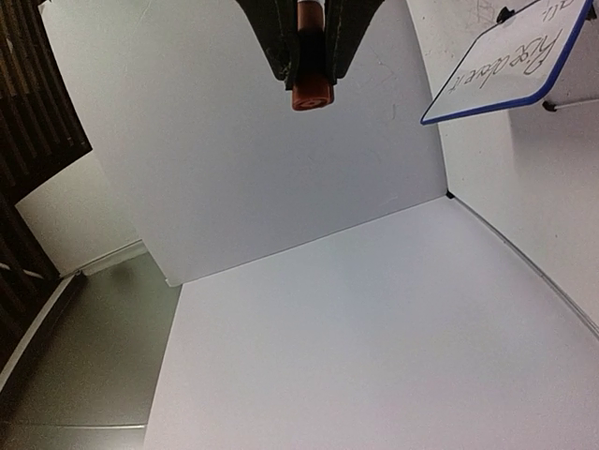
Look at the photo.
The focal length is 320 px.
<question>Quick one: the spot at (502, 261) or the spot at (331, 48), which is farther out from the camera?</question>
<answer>spot at (502, 261)</answer>
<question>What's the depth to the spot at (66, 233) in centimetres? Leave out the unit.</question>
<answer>136.0</answer>
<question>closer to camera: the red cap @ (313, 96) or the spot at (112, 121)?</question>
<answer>red cap @ (313, 96)</answer>
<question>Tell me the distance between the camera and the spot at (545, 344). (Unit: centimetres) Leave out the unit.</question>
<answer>43.4</answer>
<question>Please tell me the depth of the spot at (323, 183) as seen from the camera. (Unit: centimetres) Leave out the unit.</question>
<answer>91.3</answer>
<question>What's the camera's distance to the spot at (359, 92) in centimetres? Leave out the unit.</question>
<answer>79.5</answer>
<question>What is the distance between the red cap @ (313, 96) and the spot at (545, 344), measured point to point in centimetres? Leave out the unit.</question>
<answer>59.6</answer>
